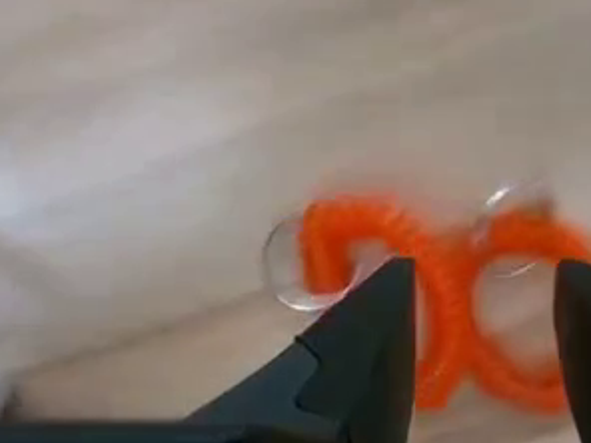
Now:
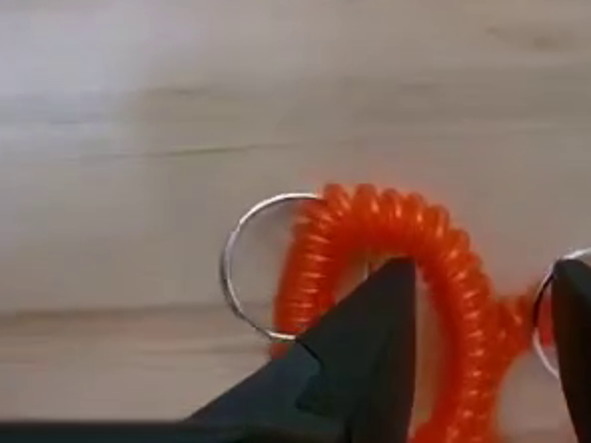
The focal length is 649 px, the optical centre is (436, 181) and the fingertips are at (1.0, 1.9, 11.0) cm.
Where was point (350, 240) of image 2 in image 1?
[344, 233]
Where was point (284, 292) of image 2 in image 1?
[305, 270]
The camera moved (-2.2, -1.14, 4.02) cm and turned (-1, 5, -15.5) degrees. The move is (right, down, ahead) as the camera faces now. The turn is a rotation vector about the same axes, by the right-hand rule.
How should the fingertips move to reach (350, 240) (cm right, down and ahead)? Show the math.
Same point in image 1: (344, 233)
Lens distortion: small
With the camera's turn undone = (344, 233) rotated by (1, -5, 15.5) degrees = (277, 188)
Disparity in x = 277 - 350 = -73 px
Pixels from centre = 277 - 436 = -159 px
Depth = (focal length × move right - pixels from centre × move ahead) / disparity = (649 × (-2.2) - (-159) × 4.02) / (-73) = (-1427.8 - (-639.18)) / (-73) = -788.62 / (-73) = 10.8 cm
Right of the camera = (x - centre x) × depth / focal length = (350 - 436) × 10.8 / 649 = -1.4 cm
Down from the camera = (y - centre y) × depth / focal length = (240 - 181) × 10.8 / 649 = 1.0 cm
Offset = (right, down, depth) - fingertips = (-1.4, 1.0, 10.8) - (1.0, 1.9, 11.0) = (-2.4, -0.9, -0.2) cm
Is that point where the fingertips would close? maybe
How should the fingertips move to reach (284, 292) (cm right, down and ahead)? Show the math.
Same point in image 1: (305, 270)
Lens distortion: small
With the camera's turn undone = (305, 270) rotated by (1, -5, 15.5) degrees = (228, 214)
Disparity in y = 214 - 292 = -78 px
Pixels from centre = 214 - 181 = 33 px
Depth = (focal length × move down - pixels from centre × move ahead) / disparity = (649 × (-1.14) - 33 × 4.02) / (-78) = (-739.86 - 132.66) / (-78) = -872.52 / (-78) = 11.2 cm
Right of the camera = (x - centre x) × depth / focal length = (284 - 436) × 11.2 / 649 = -2.6 cm
Down from the camera = (y - centre y) × depth / focal length = (292 - 181) × 11.2 / 649 = 1.9 cm
Offset = (right, down, depth) - fingertips = (-2.6, 1.9, 11.2) - (1.0, 1.9, 11.0) = (-3.6, 0.0, 0.2) cm
Is that point where the fingertips would close? maybe
